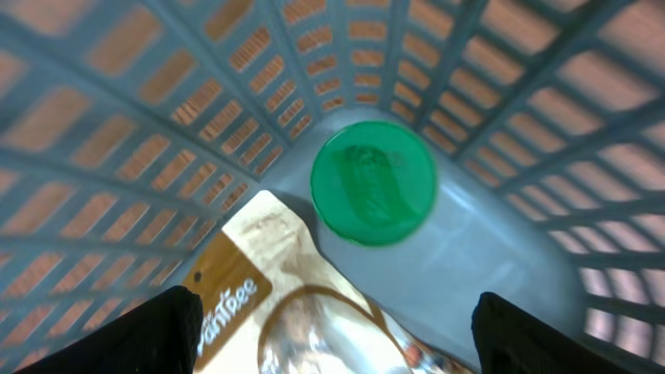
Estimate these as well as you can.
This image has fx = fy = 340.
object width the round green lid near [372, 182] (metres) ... 0.064
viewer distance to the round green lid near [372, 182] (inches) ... 6.9
